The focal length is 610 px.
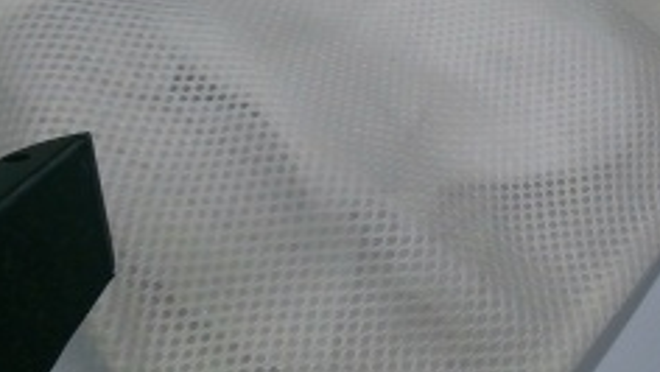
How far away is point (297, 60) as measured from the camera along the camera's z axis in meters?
0.226

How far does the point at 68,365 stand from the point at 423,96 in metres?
0.156

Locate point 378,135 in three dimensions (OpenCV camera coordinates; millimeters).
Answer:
(17, -18, 213)

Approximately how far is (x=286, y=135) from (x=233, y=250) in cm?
4.3

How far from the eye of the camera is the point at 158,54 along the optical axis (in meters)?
0.210

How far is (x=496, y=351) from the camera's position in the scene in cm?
17.8

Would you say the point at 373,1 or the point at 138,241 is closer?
the point at 138,241

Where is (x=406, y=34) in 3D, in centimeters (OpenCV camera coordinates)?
(3.2, -6.2, 24.7)

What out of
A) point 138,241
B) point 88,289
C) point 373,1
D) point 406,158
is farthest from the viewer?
point 373,1

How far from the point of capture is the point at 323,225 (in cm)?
19.1

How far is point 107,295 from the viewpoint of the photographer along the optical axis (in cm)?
16.8

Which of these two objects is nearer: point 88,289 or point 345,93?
point 88,289

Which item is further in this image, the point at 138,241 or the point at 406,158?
the point at 406,158

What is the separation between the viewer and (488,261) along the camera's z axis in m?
0.194

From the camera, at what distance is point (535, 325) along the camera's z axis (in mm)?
183

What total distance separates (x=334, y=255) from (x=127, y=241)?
0.060 meters

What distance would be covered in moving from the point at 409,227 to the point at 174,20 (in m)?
0.112

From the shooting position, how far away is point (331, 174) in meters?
0.200

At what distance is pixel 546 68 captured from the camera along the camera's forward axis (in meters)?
0.237

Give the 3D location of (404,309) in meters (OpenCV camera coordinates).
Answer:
(0.022, 0.037, 0.182)

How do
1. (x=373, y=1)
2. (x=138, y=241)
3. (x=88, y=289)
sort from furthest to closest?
(x=373, y=1) → (x=138, y=241) → (x=88, y=289)

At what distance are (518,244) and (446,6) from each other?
0.111 meters

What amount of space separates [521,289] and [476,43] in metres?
0.106
